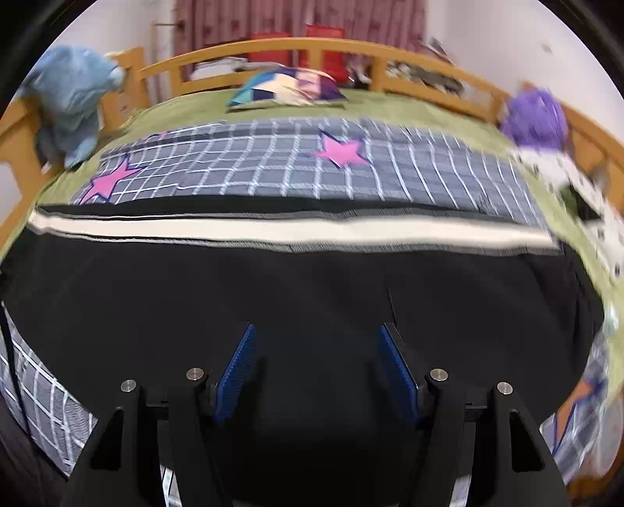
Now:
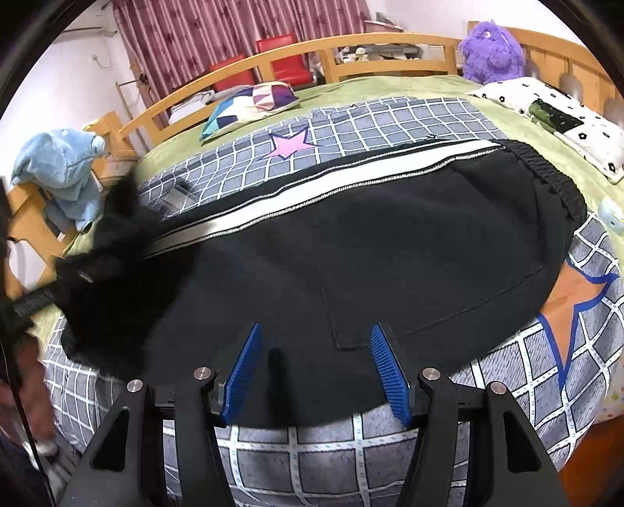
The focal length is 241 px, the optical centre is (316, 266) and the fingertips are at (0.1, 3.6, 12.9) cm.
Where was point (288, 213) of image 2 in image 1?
[359, 252]
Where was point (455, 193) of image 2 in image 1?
[522, 284]
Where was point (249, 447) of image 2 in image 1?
out of view
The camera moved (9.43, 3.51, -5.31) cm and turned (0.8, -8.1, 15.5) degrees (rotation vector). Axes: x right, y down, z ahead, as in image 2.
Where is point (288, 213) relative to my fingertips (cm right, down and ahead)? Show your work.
Same point in image 1: (359, 252)
Lens distortion: small
Corrected for the turn = (359, 252) rotated by (-0.8, 8.1, -15.5) degrees = (390, 239)
Disparity in x = 390 − 288 = 102 px
Pixels from centre = 390 − 316 = 74 px
Depth = (focal length × move right − pixels from centre × move ahead) ÷ disparity = (241 × 9.43 − 74 × (-5.31)) ÷ 102 = (2272.63 − (-392.94)) ÷ 102 = 2665.57 ÷ 102 = 26.1 cm
Right of the camera ≈ -3.1 cm
Down from the camera ≈ -5.9 cm
From the fingertips = (right, down, depth) − fingertips = (-3.1, -5.9, 26.1) − (0.1, 3.6, 12.9) = (-3.2, -9.5, 13.2) cm
Would closing now pinch that exact spot? no
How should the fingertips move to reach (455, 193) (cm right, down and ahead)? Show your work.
Same point in image 1: (522, 284)
Lens distortion: too large to triangulate
Estimated depth ≈ 19.7 cm
Right of the camera ≈ 13.4 cm
Down from the camera ≈ -7.0 cm
From the fingertips = (right, down, depth) − fingertips = (13.4, -7.0, 19.7) − (0.1, 3.6, 12.9) = (13.3, -10.6, 6.8) cm
Would closing now pinch that exact spot? no
